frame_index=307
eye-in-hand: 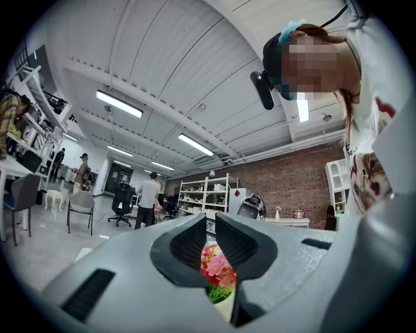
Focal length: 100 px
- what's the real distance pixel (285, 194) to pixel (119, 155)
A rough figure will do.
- The Euclidean distance from pixel (285, 194) to pixel (119, 155) measures 25 ft.
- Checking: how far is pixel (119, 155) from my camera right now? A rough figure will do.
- The camera is separated from pixel (119, 155) by 14 ft.
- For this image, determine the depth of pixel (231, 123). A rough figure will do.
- From the viewpoint of this photo, pixel (231, 123) is 8 ft away.
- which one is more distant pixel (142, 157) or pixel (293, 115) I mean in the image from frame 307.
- For pixel (142, 157) versus pixel (293, 115), the deeper object is pixel (142, 157).
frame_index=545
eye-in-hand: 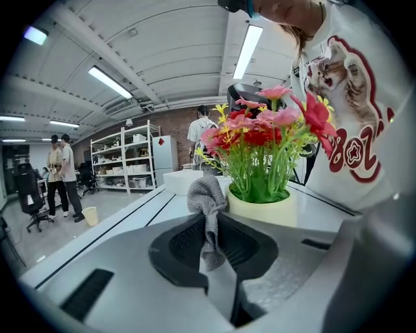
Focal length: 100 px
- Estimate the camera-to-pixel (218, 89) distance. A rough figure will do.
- Pixel (218, 89) lies at roughly 8 ft from the camera.
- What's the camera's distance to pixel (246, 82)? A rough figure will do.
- Pixel (246, 82) lies at roughly 7 ft from the camera.
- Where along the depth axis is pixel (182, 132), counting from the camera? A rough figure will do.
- The estimated depth of pixel (182, 132) from the camera is 10 ft.
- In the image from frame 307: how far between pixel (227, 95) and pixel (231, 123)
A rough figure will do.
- As the crow flies, pixel (227, 95) to pixel (231, 123) is 3 ft.
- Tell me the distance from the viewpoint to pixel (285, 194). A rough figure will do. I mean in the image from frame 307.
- The camera is separated from pixel (285, 194) by 7 ft.
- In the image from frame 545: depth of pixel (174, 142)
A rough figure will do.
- Pixel (174, 142) appears at a camera distance of 9 ft.
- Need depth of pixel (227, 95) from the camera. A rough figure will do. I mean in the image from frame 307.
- Pixel (227, 95) lies at roughly 5 ft from the camera.
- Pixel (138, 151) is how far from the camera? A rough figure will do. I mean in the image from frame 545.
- Pixel (138, 151) has a depth from the camera of 10 ft.
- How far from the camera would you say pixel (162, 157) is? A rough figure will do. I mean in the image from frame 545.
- The estimated depth of pixel (162, 157) from the camera is 8 ft.
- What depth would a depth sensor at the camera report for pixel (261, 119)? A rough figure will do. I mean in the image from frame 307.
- Seen from the camera, pixel (261, 119) lies at a depth of 7 ft.
